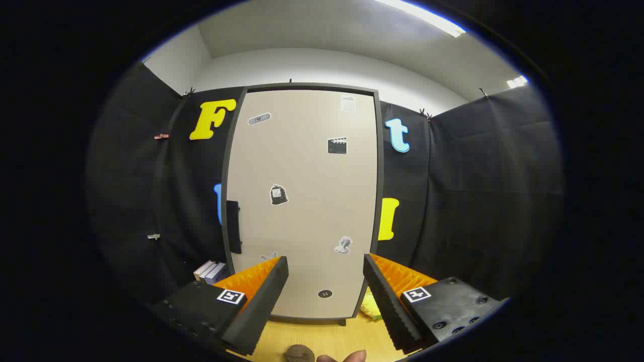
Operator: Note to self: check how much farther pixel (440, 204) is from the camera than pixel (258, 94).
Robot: approx. 463 millimeters
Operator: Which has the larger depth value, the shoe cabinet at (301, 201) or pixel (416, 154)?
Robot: pixel (416, 154)
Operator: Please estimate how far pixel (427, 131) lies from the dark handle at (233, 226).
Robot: approx. 1223 millimeters
